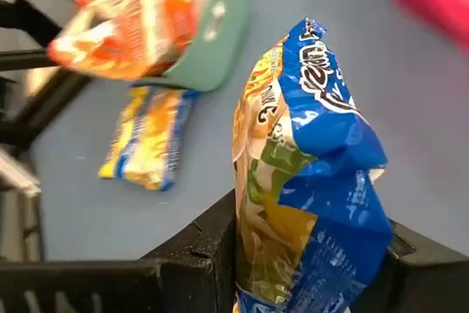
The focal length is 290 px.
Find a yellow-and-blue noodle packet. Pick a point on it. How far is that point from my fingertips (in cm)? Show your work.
Where the fingertips would meet: pixel (292, 204), depth: about 10.9 cm
Yellow-and-blue noodle packet: pixel (144, 155), depth: about 32.7 cm
Forward = object depth - fingertip depth = 32.7 - 10.9 = 21.8 cm
Right of the fingertips: about -14.7 cm
Down from the fingertips: about -1.9 cm
Distance = sqrt(forward^2 + right^2 + down^2) = sqrt(21.8^2 + (-14.7)^2 + (-1.9)^2) = 26.4 cm
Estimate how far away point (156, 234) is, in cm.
33.2
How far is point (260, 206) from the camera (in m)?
0.069
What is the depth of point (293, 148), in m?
0.060
